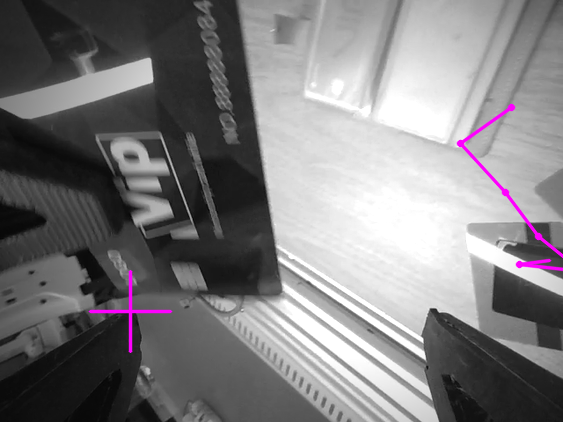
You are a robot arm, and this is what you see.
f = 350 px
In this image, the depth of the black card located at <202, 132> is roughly 2.7 inches.
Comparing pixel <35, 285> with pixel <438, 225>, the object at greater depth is pixel <35, 285>.
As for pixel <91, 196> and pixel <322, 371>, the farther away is pixel <322, 371>.
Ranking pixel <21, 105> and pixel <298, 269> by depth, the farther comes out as pixel <298, 269>.
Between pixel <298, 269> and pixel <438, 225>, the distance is 6.2 inches.
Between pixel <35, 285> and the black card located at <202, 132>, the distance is 15.1 inches.
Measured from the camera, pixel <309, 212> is 13.3 inches away.
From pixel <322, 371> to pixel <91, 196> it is 14.3 inches.
